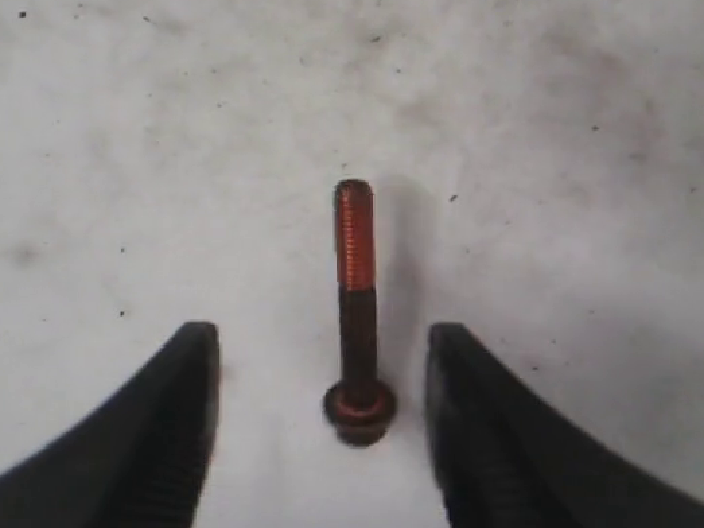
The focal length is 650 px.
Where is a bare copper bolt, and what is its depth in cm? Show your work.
Pixel: (360, 404)
Edges: (360, 181), (360, 445)
Span in the image = 445 − 181 = 264 px
Physical span ≈ 7.5 cm
Depth = focal length × physical span ÷ span in the image = 650 × 7.5 ÷ 264 = 18.5 cm
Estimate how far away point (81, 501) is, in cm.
6.4
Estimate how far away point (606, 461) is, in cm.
7.5
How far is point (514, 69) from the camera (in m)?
0.164
